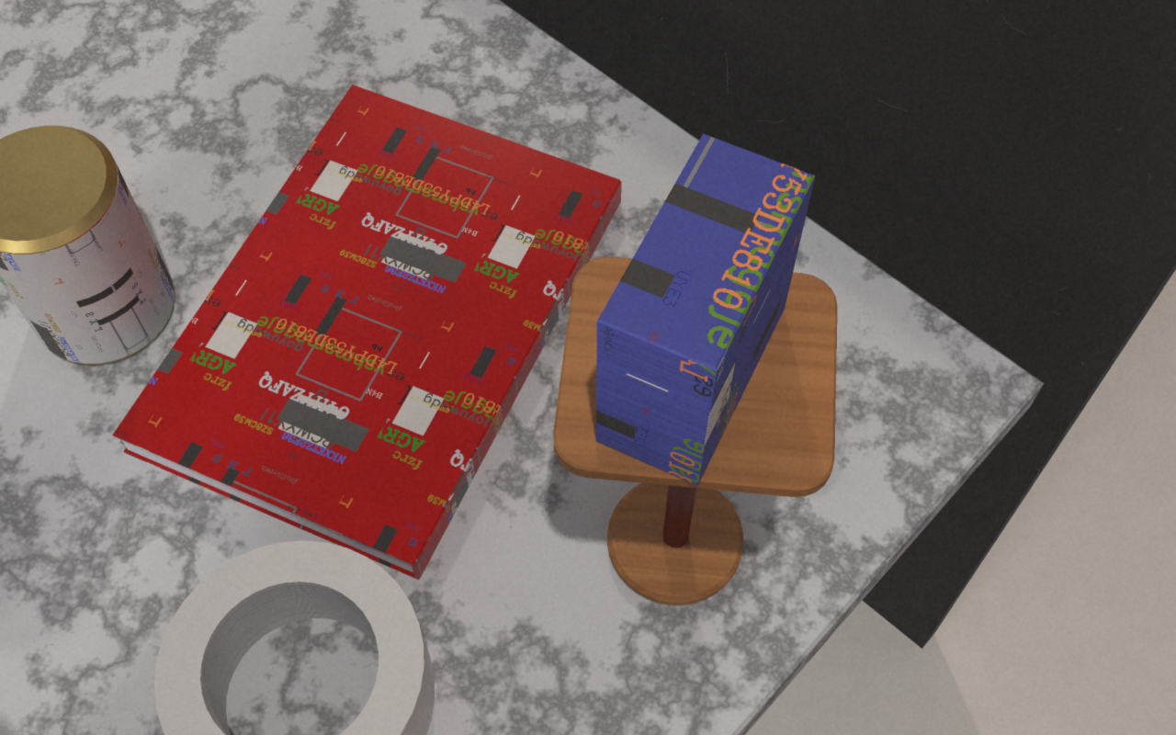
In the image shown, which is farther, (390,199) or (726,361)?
(390,199)

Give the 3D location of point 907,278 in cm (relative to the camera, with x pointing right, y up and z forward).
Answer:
(22.0, 6.1, 96.2)

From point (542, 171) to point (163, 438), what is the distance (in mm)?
245

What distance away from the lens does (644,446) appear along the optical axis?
0.494 metres

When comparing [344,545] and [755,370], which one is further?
[344,545]

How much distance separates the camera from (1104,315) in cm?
84.2

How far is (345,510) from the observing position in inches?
26.12

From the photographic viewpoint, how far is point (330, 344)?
0.708 m

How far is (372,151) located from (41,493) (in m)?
0.250

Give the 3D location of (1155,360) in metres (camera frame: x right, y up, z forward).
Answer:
(0.618, 0.008, 1.519)

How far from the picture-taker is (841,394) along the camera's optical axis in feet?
2.349

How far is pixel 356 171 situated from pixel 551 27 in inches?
14.21

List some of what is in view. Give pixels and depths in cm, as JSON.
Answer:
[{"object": "can", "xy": [78, 247], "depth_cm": 64.1}]

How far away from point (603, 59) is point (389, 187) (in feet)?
1.134

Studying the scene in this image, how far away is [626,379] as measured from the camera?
0.459 m

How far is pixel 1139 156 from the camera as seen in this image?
738mm

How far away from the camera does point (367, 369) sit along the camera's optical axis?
2.300ft

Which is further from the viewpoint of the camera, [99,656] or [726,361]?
[99,656]
